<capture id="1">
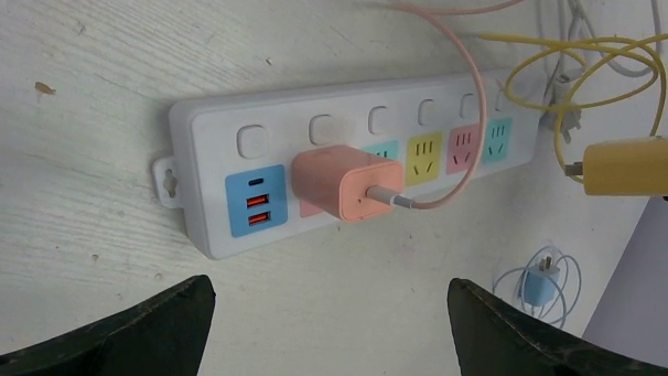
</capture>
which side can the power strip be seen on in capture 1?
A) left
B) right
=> A
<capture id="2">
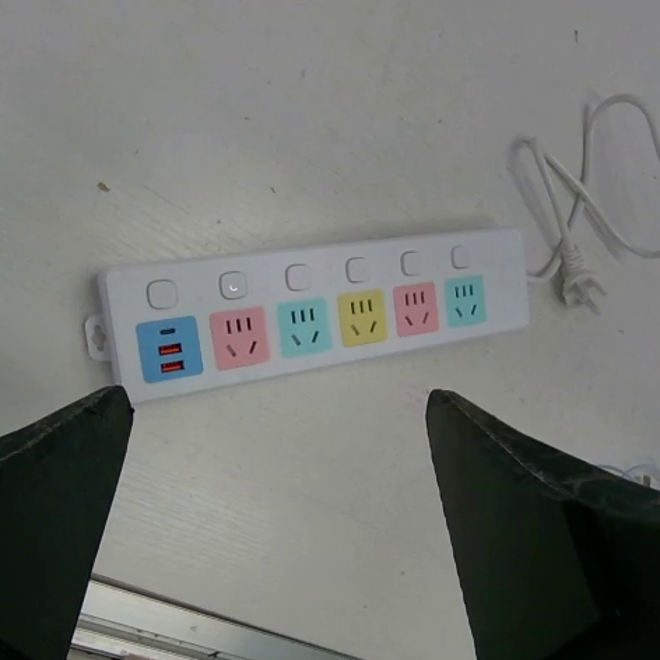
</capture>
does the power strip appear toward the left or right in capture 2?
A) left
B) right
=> A
